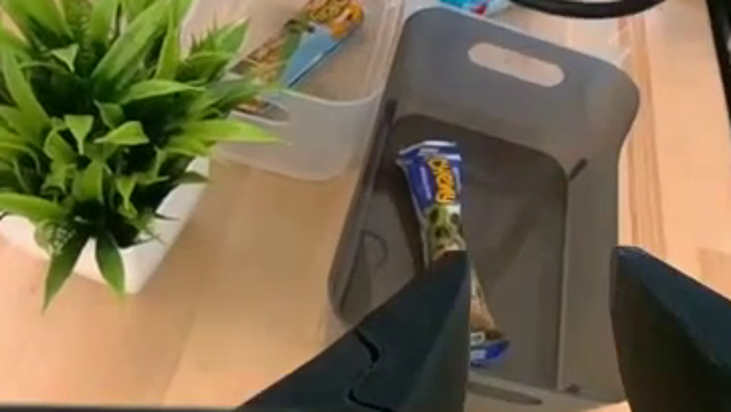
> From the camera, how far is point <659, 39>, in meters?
Close to 0.507 meters.
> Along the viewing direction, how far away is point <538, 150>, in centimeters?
That's 41.3 centimeters.
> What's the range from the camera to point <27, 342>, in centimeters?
Estimated at 31.2 centimeters.
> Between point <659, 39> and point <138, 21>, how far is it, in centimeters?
Estimated: 42.8 centimeters.
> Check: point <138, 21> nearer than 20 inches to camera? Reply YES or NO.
YES
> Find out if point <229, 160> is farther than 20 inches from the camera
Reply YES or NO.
NO
